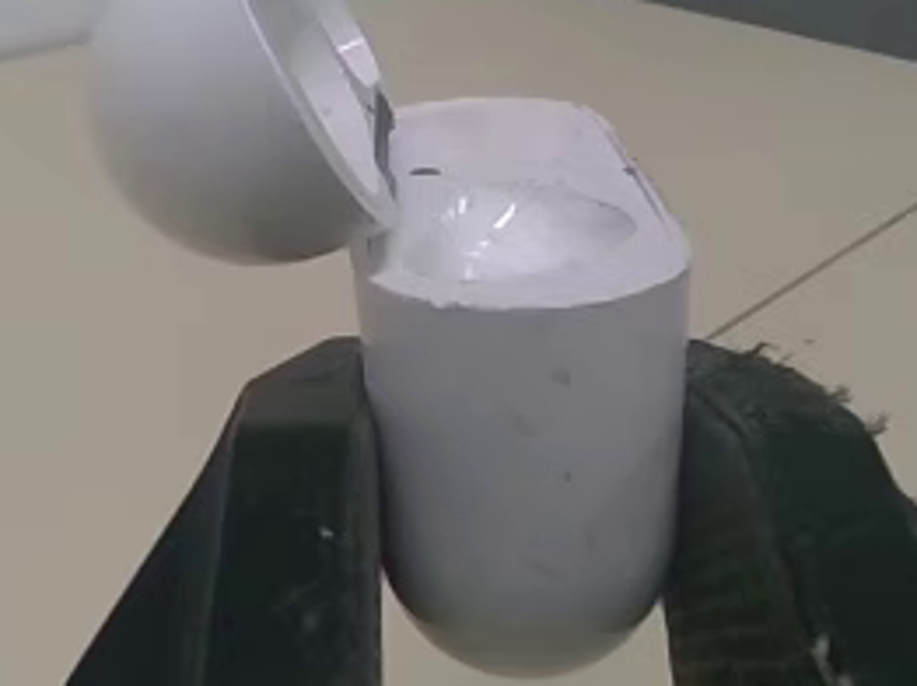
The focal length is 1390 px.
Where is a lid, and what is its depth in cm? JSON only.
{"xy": [225, 89], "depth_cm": 7.5}
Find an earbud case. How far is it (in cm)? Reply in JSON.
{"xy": [516, 407], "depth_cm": 7.7}
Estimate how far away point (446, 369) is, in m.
0.077
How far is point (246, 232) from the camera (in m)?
0.081
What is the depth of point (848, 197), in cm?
52.8
